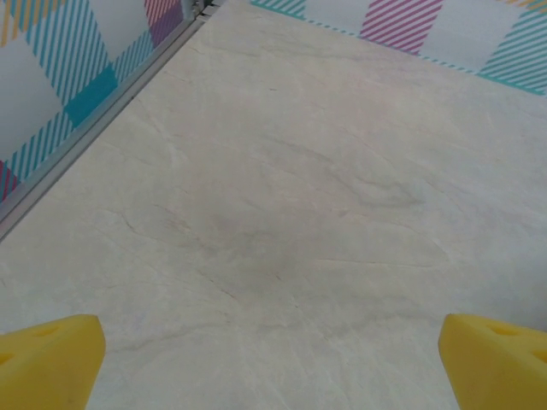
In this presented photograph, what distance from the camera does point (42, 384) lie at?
0.07 m

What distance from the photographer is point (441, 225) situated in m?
0.32

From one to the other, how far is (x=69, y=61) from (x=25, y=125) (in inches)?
3.28

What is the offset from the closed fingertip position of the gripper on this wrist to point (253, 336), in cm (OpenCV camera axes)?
(-1.2, 6.4, 16.1)

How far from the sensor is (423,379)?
24.8cm

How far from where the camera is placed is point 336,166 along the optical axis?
34.5 cm

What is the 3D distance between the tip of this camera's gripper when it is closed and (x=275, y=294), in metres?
0.18

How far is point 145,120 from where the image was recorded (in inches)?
14.00

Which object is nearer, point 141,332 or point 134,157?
point 141,332

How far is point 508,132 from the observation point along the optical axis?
1.292ft

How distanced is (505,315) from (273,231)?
208 mm

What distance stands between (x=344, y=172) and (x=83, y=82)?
0.31 metres

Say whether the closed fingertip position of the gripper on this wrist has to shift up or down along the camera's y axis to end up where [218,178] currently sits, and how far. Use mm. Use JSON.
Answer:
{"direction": "up", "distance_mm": 61}

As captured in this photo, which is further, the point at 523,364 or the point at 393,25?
the point at 393,25

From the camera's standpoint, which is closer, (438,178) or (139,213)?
(139,213)

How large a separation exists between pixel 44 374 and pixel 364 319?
240mm

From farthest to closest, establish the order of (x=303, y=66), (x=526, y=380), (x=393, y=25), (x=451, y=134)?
(x=393, y=25)
(x=303, y=66)
(x=451, y=134)
(x=526, y=380)

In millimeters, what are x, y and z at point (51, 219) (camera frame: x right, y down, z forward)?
(-189, 11, 289)

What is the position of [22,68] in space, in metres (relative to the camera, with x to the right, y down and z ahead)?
(-0.229, -0.128, 0.310)

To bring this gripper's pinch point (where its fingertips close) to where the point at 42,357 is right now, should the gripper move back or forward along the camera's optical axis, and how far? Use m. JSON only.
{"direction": "back", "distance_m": 0.023}

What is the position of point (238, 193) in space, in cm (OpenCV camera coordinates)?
(-2.8, -1.2, 31.9)

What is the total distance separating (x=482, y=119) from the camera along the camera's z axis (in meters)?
0.40

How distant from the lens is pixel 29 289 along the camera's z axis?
258 millimetres

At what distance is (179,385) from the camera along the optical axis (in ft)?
0.77

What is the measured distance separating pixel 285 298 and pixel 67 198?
214 millimetres

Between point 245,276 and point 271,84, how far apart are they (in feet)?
0.78

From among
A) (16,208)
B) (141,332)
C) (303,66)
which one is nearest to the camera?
(141,332)
